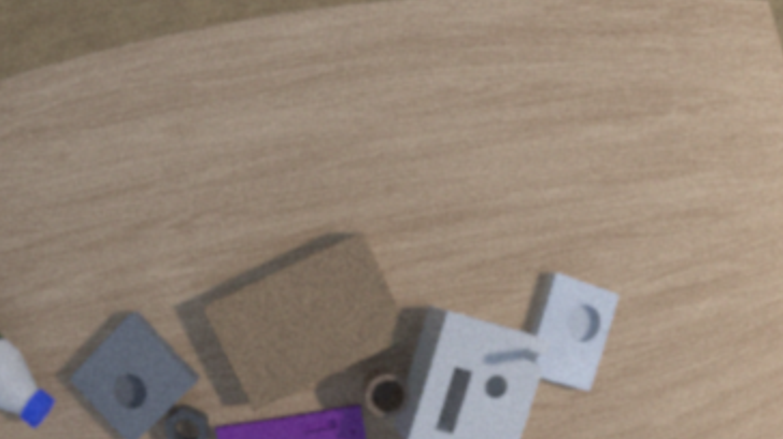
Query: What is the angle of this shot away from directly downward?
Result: 10°.
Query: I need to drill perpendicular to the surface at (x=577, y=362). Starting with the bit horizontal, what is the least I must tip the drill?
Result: 90°.
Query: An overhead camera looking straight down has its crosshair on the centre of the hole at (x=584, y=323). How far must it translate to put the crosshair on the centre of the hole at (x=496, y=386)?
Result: 0.101 metres.
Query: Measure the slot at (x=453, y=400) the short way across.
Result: 0.014 metres.
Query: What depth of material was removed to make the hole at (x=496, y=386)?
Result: 0.014 metres.
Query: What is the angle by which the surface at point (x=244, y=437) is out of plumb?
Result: 89°.
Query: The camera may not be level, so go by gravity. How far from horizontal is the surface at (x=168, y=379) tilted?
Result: 0°.
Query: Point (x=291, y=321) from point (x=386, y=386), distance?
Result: 0.093 metres.
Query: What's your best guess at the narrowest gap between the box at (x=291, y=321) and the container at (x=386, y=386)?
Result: 0.015 metres.
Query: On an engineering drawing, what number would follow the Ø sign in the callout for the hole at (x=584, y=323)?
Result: 0.032 metres.
